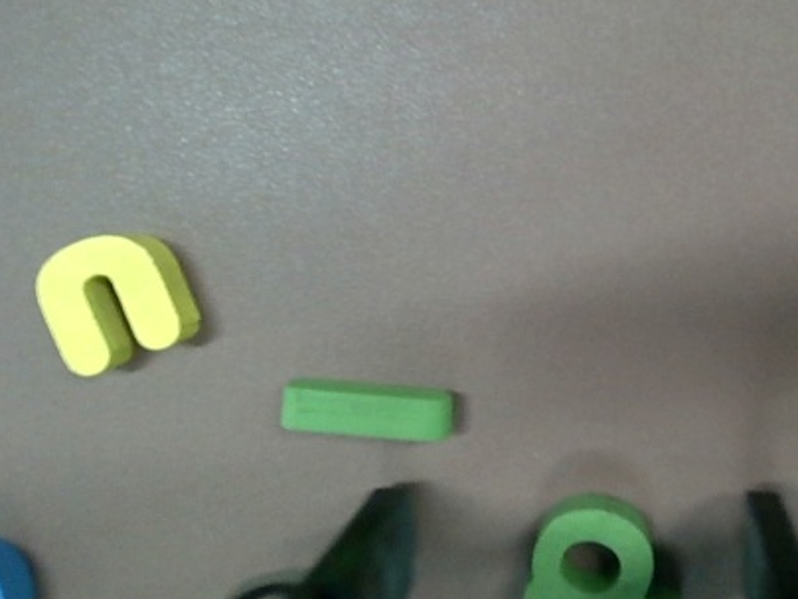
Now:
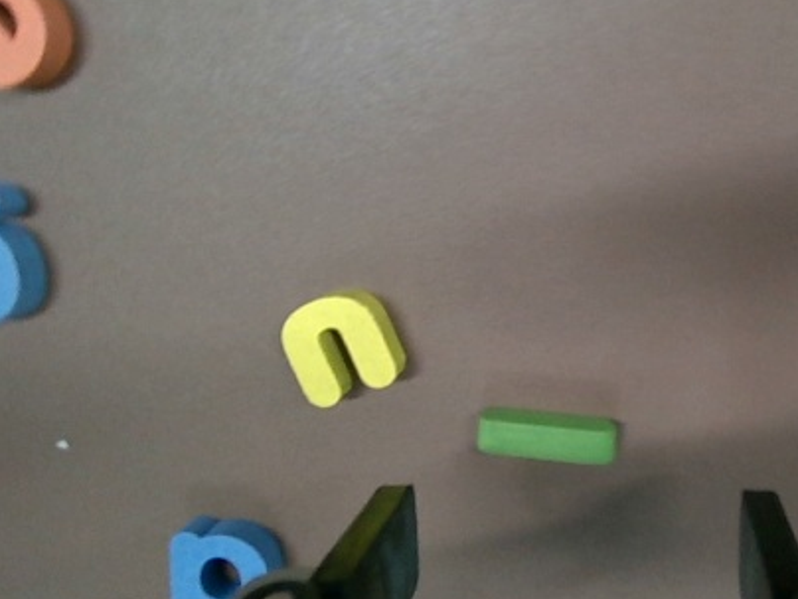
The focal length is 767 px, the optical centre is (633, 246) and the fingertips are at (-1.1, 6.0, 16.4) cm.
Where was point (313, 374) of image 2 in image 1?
[74, 333]
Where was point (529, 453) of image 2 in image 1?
[344, 429]
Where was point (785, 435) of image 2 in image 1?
[658, 407]
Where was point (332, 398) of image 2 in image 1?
[99, 363]
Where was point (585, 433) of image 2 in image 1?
[411, 401]
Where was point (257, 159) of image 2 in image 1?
[41, 83]
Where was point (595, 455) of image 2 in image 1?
[425, 431]
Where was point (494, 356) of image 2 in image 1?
[311, 319]
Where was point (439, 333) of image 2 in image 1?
[241, 286]
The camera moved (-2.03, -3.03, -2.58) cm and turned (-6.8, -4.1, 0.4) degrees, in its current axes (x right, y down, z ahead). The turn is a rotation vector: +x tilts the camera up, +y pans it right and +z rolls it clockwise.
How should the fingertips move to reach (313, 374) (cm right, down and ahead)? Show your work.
In image 1: (74, 333)
Lens distortion: small
Corrected for the turn = (74, 333) rotated by (6.8, 4.1, -0.4) degrees = (157, 243)
Parallax in x = 157 - 313 = -156 px
Pixels from centre = 157 - 633 = -476 px
Depth = (focal length × move right - pixels from centre × move ahead) / parallax = (767 × (-2.03) - (-476) × (-2.58)) / (-156) = (-1557.01 - 1228.08) / (-156) = -2785.09 / (-156) = 17.9 cm
Right of the camera = (x - centre x) × depth / focal length = (313 - 633) × 17.9 / 767 = -7.5 cm
Down from the camera = (y - centre y) × depth / focal length = (374 - 246) × 17.9 / 767 = 3.0 cm
From the fingertips = (right, down, depth) - fingertips = (-7.5, 3.0, 17.9) - (-1.1, 6.0, 16.4) = (-6.4, -3.0, 1.5) cm
Between the fingers? no
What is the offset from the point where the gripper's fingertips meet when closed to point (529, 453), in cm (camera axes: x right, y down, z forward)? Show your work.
In image 1: (344, 429)
Lens distortion: small
Corrected for the turn = (344, 429) rotated by (6.8, 4.1, -0.4) degrees = (411, 334)
Parallax in y = 334 - 453 = -119 px
Pixels from centre = 334 - 246 = 88 px
Depth = (focal length × move down - pixels from centre × move ahead) / parallax = (767 × (-3.03) - 88 × (-2.58)) / (-119) = (-2324.01 - (-227.04)) / (-119) = -2096.97 / (-119) = 17.6 cm
Right of the camera = (x - centre x) × depth / focal length = (529 - 633) × 17.6 / 767 = -2.4 cm
Down from the camera = (y - centre y) × depth / focal length = (453 - 246) × 17.6 / 767 = 4.7 cm
From the fingertips = (right, down, depth) - fingertips = (-2.4, 4.7, 17.6) - (-1.1, 6.0, 16.4) = (-1.3, -1.3, 1.2) cm
Between the fingers? maybe
